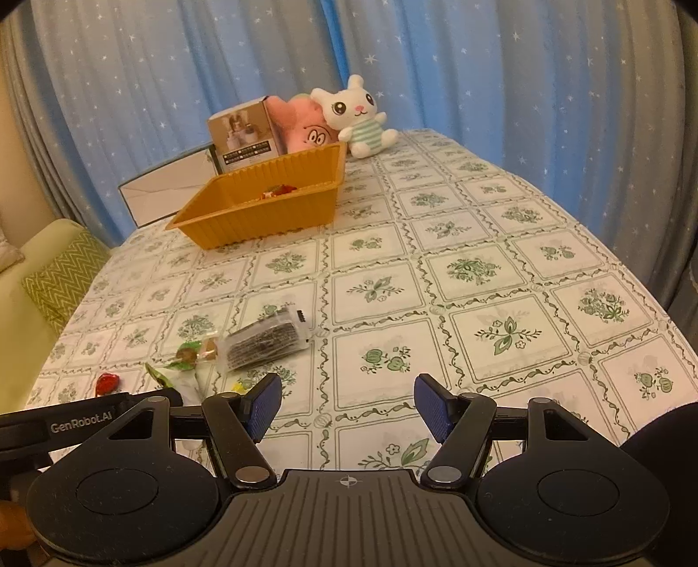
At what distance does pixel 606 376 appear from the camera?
18.1cm

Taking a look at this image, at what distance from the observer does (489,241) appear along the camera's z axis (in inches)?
13.61

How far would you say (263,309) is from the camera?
340 mm

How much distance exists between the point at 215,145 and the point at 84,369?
537mm

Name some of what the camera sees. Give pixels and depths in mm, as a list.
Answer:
- packet (263, 343): 269 mm

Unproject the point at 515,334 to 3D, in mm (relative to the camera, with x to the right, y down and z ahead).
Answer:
(135, 40, 239)

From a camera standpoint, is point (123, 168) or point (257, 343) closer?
point (257, 343)

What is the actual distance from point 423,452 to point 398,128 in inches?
33.12

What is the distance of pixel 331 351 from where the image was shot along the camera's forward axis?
0.272 m

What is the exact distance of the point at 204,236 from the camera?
46.2cm

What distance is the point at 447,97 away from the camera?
2.613 ft

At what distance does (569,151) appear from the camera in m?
0.786

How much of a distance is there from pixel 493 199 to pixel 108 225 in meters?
1.624

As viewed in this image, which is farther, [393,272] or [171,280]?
[171,280]

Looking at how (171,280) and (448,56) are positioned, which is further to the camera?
(448,56)

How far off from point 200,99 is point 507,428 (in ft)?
3.814

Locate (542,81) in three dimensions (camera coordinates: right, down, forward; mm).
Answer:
(520, -558, 649)

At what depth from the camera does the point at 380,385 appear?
0.235 metres
